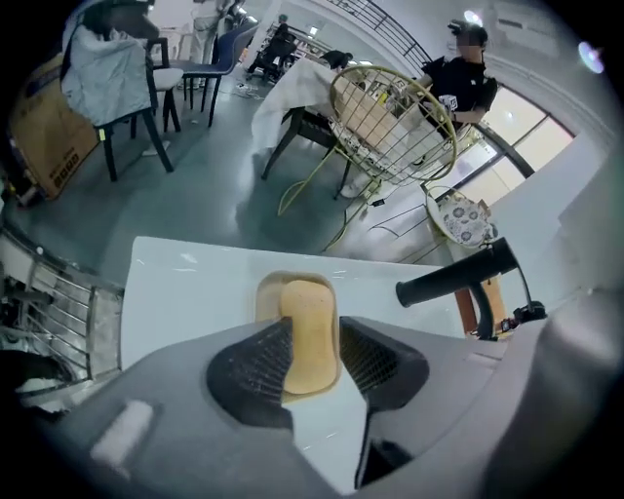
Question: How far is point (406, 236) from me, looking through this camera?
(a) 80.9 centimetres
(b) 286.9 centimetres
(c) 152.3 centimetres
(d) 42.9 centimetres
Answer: c

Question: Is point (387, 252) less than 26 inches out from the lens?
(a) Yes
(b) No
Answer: b

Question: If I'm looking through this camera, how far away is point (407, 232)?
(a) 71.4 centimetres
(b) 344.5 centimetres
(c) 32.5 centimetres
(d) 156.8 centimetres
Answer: d

